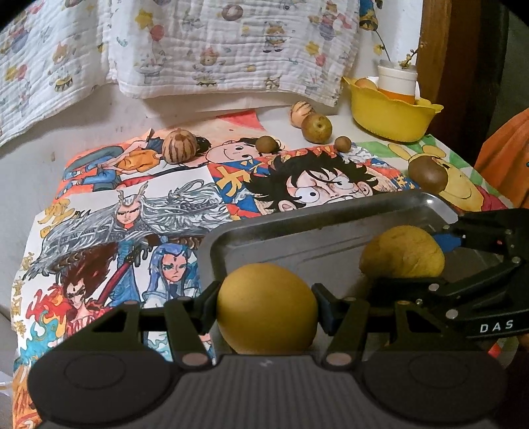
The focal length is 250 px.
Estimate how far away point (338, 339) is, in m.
0.069
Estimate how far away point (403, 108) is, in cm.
34.7
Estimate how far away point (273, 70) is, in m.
0.377
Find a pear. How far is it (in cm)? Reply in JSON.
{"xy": [402, 252], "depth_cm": 15.2}
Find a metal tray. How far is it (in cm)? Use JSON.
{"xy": [298, 228], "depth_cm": 23.6}
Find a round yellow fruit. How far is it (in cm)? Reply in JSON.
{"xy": [266, 307], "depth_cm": 11.1}
